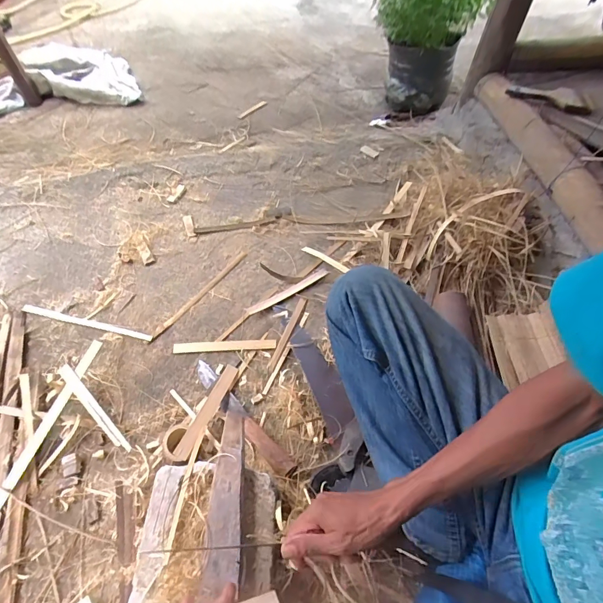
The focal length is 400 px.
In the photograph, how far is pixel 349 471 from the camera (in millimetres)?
671

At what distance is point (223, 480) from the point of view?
23.12 inches

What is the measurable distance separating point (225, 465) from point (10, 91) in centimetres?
174.2

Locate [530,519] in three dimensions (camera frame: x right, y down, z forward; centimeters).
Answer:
(23.4, 22.4, 40.4)

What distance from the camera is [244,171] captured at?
1.26 m

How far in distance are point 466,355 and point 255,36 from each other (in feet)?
6.15

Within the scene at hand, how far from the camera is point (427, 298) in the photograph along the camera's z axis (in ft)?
3.19

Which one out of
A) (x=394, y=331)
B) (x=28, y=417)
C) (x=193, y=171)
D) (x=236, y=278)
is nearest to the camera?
(x=394, y=331)

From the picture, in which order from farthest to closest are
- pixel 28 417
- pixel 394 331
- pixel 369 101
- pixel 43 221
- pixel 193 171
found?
pixel 369 101 > pixel 193 171 > pixel 43 221 > pixel 28 417 > pixel 394 331

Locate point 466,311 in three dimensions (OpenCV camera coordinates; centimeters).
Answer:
(35.5, 2.6, 87.8)

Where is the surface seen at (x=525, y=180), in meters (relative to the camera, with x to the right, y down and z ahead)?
(0.541, -0.291, 1.019)

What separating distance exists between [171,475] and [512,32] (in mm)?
1436

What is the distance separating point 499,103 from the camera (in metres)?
1.16

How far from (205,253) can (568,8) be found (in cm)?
192.1

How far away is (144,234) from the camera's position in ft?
3.51

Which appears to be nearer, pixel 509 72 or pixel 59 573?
pixel 59 573

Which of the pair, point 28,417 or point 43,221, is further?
point 43,221

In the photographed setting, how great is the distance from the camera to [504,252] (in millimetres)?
920

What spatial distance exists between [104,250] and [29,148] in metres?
0.68

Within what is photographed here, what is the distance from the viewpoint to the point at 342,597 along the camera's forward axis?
56.2 cm

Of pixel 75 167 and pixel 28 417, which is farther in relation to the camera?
pixel 75 167

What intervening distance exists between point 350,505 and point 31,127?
1713 mm

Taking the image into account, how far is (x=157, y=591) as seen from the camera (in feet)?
1.69
